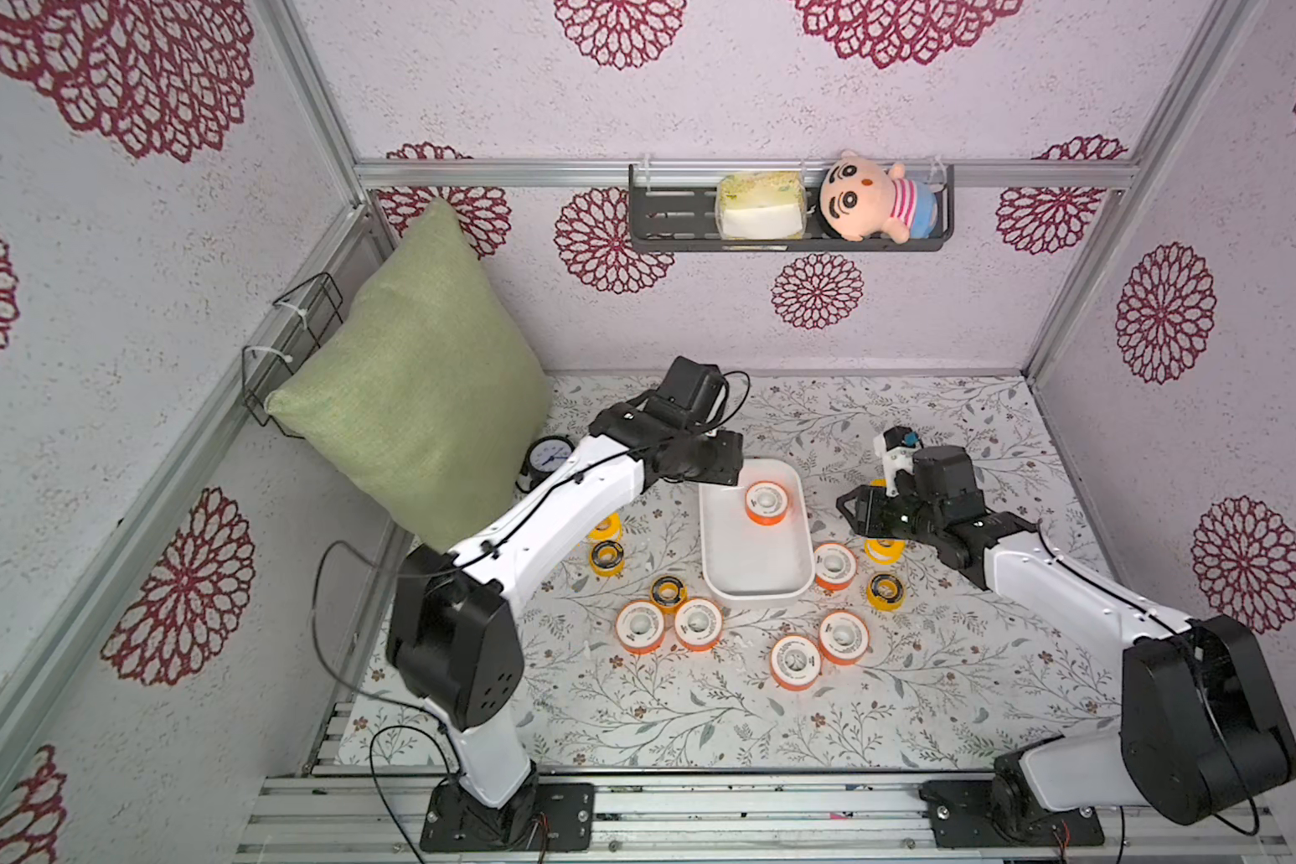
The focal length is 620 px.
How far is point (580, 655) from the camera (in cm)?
88.9
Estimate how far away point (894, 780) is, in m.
0.793
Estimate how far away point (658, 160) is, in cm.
94.9
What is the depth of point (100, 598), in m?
0.542
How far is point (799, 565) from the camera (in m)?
0.968
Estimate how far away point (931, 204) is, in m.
0.891
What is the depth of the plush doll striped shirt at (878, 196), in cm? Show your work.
True size ≈ 17.4 cm
Endpoints: (818, 193), (937, 198)
Size in the image = sqrt((937 - 818)^2 + (198 - 193)^2) = 119 px
Distance = focal length * true size / size in the image = 620 * 17.4 / 119 = 90.7 cm
